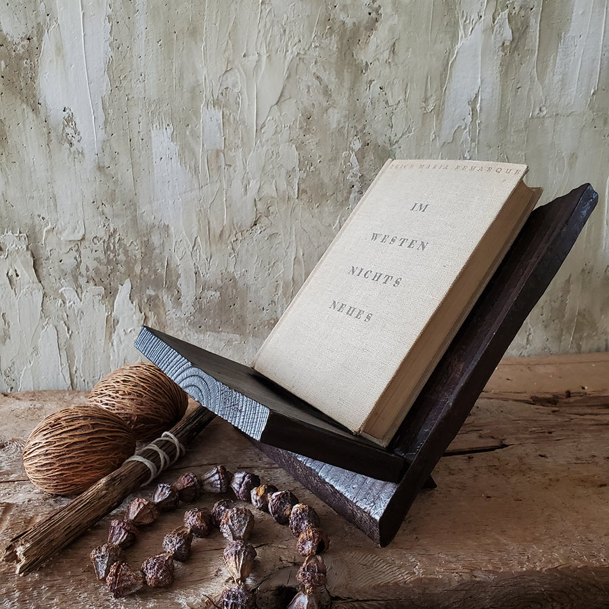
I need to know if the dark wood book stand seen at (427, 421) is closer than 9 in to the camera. no
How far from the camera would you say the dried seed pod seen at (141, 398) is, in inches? 23.3 in
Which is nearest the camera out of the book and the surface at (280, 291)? the book
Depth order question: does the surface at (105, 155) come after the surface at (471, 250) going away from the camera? yes
